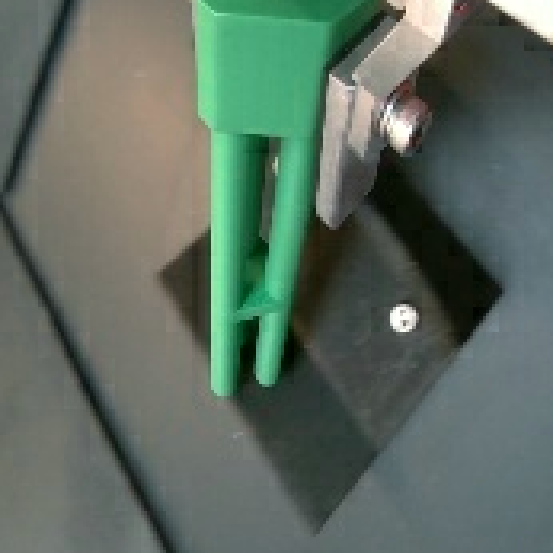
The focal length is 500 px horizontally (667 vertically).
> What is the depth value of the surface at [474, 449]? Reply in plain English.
Around 0.217 metres.
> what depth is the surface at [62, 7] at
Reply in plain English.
It's 0.326 metres away.
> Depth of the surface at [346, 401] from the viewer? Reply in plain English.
Roughly 0.239 metres from the viewpoint.
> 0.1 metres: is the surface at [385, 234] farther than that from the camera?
yes
